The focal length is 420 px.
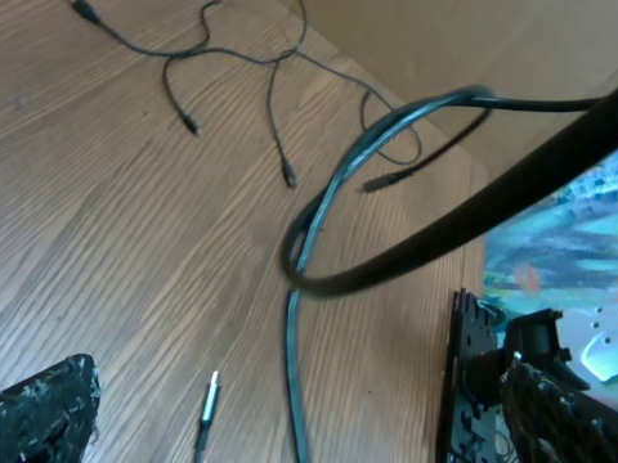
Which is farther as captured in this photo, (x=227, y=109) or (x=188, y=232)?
(x=227, y=109)

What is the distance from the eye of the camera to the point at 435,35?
793 millimetres

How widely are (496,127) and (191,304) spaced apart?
0.733 meters

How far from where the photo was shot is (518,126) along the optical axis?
85.5 cm

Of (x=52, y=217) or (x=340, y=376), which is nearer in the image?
(x=52, y=217)

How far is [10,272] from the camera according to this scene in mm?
363

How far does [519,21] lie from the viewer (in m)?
0.733

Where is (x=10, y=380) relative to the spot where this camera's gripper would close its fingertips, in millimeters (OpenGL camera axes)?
(-234, -84, -231)

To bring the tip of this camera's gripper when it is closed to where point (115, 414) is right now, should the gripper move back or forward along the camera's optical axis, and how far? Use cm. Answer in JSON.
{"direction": "forward", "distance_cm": 25.5}

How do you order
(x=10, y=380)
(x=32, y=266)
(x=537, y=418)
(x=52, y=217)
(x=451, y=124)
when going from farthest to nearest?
(x=451, y=124)
(x=52, y=217)
(x=32, y=266)
(x=10, y=380)
(x=537, y=418)

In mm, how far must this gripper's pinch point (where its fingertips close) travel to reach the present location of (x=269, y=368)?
366

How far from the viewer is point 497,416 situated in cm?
53.3

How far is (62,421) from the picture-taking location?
8.1 cm

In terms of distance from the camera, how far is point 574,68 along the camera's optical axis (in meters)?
0.754

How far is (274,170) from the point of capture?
594 mm

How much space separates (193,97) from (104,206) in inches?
8.82

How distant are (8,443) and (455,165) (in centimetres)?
89.0

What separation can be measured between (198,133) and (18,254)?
0.861 ft

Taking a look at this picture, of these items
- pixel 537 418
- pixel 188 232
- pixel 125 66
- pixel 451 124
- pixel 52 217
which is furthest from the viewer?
pixel 451 124

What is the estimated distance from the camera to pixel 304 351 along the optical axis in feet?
1.549

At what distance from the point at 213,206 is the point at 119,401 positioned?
0.781 feet

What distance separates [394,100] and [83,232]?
2.202ft

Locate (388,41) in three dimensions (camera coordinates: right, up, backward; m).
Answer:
(0.157, 0.377, -0.829)

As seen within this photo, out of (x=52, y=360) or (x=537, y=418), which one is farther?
(x=52, y=360)

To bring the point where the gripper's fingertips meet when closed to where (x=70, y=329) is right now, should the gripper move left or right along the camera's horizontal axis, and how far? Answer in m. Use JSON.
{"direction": "left", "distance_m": 0.208}

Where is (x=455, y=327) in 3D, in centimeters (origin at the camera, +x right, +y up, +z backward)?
(21.3, -14.0, -60.8)

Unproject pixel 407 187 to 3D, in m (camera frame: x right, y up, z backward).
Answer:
(0.174, 0.079, -0.741)
